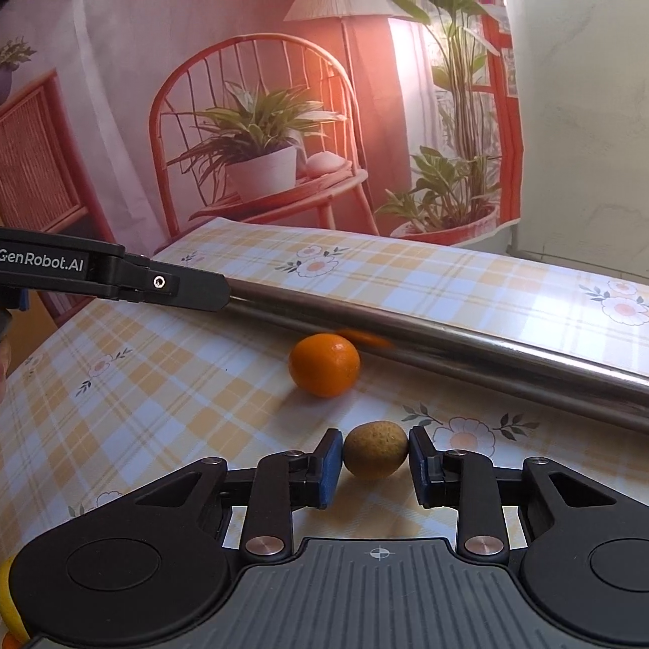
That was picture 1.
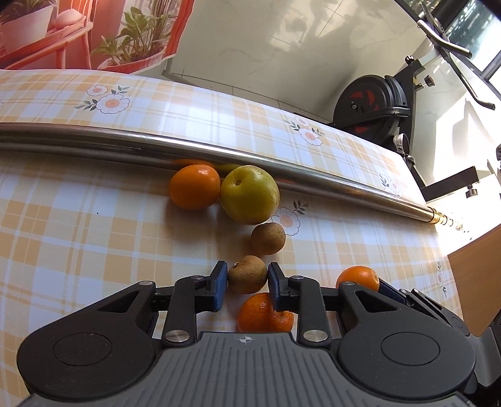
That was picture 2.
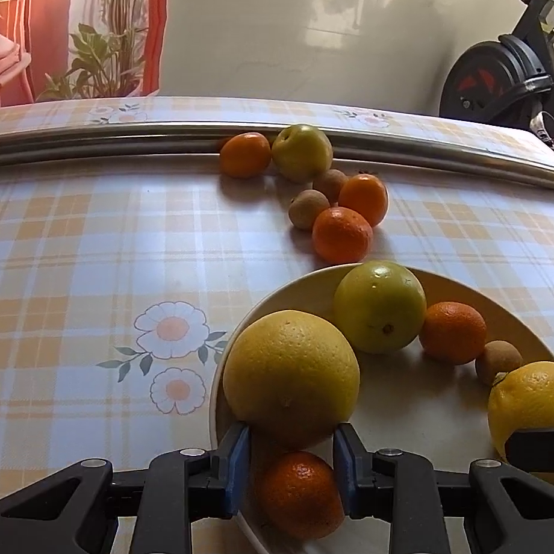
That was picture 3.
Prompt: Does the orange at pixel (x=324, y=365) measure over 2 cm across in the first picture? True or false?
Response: true

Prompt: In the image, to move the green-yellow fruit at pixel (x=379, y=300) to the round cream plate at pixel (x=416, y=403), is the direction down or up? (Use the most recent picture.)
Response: down

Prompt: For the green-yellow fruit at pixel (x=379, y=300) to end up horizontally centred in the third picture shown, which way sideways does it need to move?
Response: left

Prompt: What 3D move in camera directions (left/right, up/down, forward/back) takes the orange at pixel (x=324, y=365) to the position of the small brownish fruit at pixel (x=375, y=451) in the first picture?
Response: right: 2.7 cm, down: 3.0 cm, back: 5.9 cm

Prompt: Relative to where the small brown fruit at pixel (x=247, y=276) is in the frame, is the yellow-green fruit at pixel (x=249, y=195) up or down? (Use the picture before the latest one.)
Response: up

